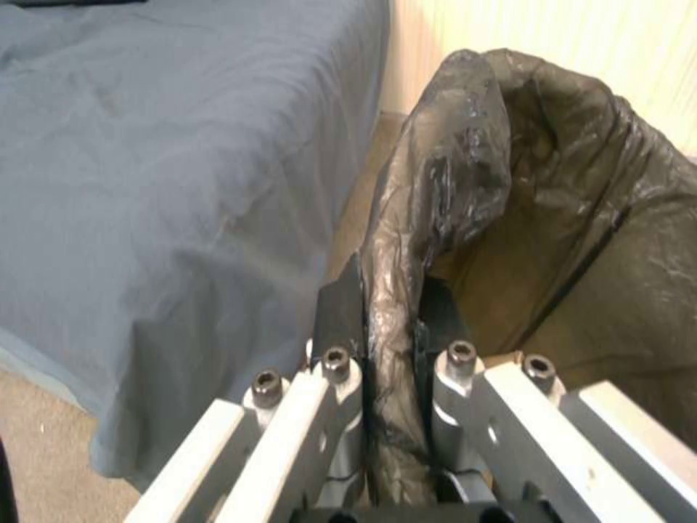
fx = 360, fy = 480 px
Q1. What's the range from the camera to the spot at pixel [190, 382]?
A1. Around 28.4 cm.

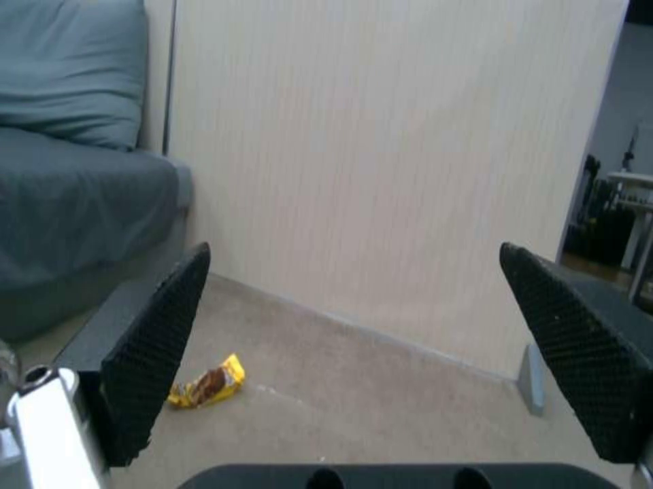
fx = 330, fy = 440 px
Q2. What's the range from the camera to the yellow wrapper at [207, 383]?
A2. Around 69.7 cm.

